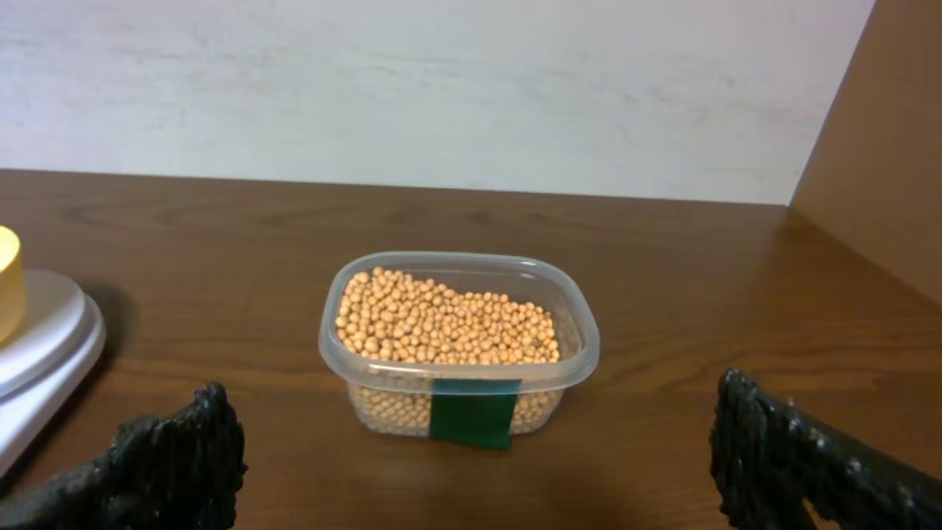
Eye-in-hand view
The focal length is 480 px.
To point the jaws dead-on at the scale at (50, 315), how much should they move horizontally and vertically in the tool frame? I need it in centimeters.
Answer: Move the gripper 25.9 centimeters left and 8.1 centimeters down.
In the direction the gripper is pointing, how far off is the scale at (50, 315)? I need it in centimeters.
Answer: Roughly 18.0 centimeters.
